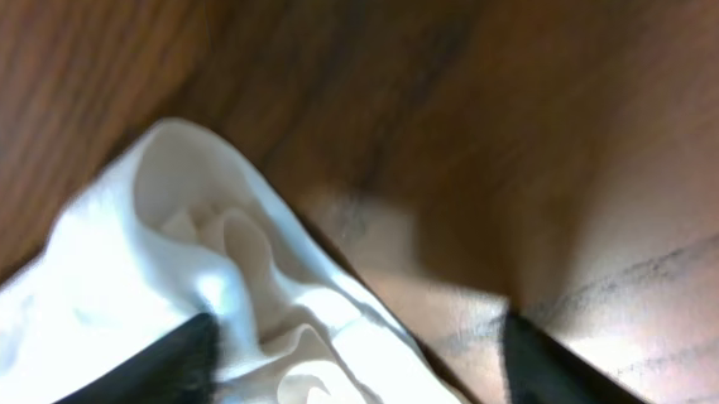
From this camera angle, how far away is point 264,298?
0.093 m

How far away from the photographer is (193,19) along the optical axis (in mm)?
82

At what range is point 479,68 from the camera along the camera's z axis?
74 millimetres

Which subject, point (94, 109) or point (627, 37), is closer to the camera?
point (627, 37)

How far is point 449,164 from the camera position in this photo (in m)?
0.082

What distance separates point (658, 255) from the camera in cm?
7.9

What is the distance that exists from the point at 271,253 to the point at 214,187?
1.9 cm

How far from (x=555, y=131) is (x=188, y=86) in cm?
7.5

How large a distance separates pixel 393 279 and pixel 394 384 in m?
0.028

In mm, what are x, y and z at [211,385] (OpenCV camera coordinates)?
(-33, 42, 93)

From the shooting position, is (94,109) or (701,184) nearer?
(701,184)

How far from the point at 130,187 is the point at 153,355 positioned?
34mm

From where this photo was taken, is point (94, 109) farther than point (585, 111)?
Yes

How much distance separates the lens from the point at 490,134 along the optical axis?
7.8 cm

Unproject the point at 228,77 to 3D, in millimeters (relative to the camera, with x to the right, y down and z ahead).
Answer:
(-27, -26, 85)

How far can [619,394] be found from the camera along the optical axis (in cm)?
6.2

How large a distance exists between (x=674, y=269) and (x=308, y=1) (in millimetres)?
88

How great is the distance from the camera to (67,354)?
0.383 feet

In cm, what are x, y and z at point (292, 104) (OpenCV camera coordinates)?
(-1.4, -2.0, 8.5)

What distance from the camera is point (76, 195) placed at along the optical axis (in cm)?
10.7

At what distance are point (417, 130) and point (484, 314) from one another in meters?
0.045
